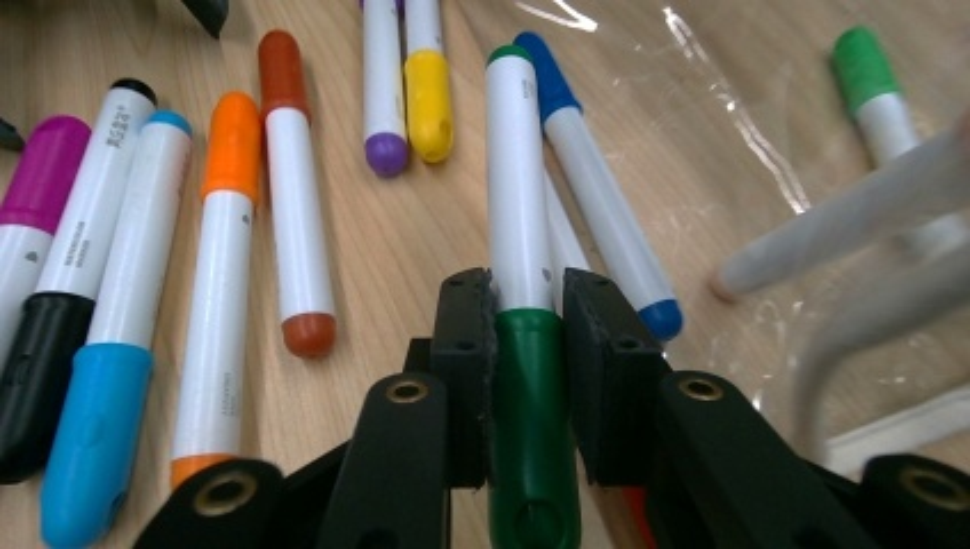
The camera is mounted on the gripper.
To pick up the orange marker at (300, 268), how wide is it across (millimeters)?
Answer: 13 mm
From the orange marker at (300, 268), how far is the white marker at (385, 140)?
[A] 165 mm
[B] 95 mm
[C] 55 mm
[D] 286 mm
Answer: C
The orange marker at (300, 268) — depth?
[A] 229 mm
[B] 145 mm
[C] 91 mm
Answer: B
